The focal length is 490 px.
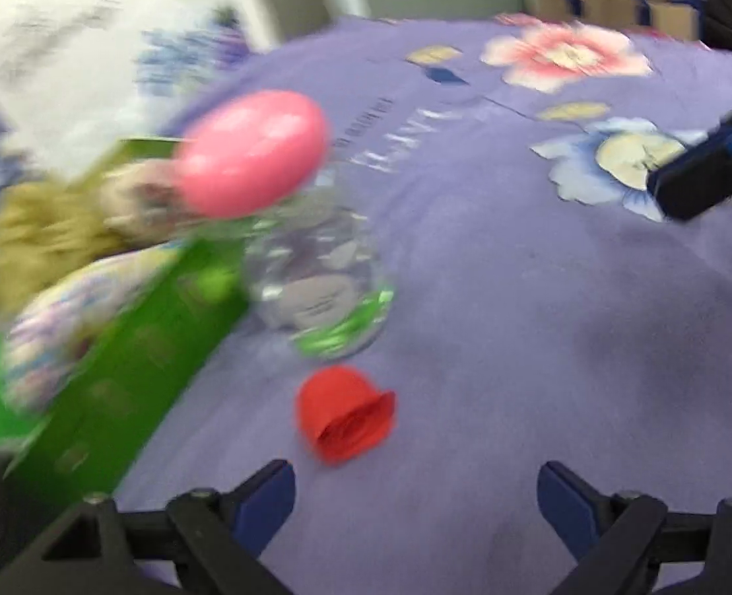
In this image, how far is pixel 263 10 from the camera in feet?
1.83

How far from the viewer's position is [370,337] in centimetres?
25.7

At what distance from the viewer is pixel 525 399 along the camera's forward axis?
206mm

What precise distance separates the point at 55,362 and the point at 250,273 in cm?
10.1

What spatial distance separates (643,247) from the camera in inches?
9.36

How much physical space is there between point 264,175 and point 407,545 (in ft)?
0.51

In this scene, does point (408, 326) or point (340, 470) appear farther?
point (408, 326)

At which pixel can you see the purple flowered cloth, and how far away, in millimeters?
[608, 340], 210 millimeters

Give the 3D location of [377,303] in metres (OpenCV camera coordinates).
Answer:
(0.006, 0.003, 0.256)

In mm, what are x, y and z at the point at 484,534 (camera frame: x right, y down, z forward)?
(45, 93, 172)

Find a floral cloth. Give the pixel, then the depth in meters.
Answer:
[73, 320], 0.197 meters

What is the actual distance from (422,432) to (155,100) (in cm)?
46.9

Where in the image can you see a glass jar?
[317,294]

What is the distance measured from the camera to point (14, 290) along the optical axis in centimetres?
24.4

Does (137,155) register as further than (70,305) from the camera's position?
Yes

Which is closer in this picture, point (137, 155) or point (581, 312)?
point (581, 312)

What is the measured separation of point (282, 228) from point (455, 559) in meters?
0.15

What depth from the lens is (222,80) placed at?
52.4 centimetres

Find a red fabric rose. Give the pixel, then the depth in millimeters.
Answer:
[345,414], 203 millimeters

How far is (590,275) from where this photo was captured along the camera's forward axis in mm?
238

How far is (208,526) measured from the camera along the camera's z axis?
0.08 meters

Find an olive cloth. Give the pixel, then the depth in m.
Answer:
(47, 234), 0.256 m
